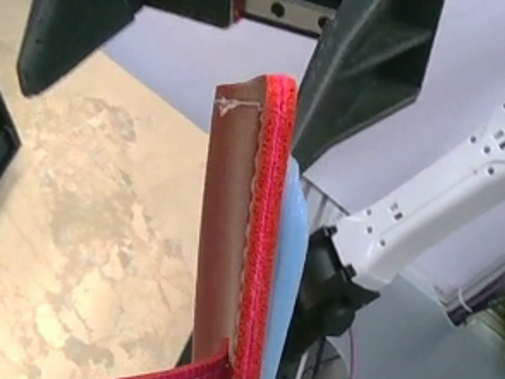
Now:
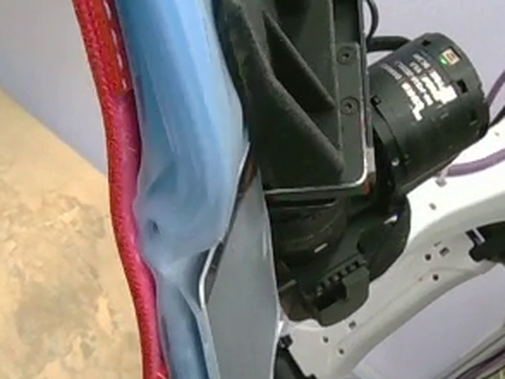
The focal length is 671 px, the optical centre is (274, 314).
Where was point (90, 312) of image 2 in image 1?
[125, 220]
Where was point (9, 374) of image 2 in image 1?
[49, 287]
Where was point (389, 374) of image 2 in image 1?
[431, 272]
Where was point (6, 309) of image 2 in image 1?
[41, 220]
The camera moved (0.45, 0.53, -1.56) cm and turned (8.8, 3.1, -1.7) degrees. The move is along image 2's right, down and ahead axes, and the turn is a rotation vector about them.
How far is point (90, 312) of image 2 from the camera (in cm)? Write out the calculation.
In image 1: (125, 220)
Lens distortion: small
With the camera's turn undone = (125, 220) rotated by (-8.8, -3.1, 1.7) degrees = (89, 318)
Shift in y = 318 − 312 = 6 px, too small to triangulate
Depth ≈ 71.4 cm
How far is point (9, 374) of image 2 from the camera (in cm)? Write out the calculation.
In image 1: (49, 287)
Lens distortion: small
With the camera's turn undone = (49, 287) rotated by (-8.8, -3.1, 1.7) degrees = (6, 383)
Shift in y = 383 − 374 = 9 px, too small to triangulate
Depth ≈ 60.1 cm
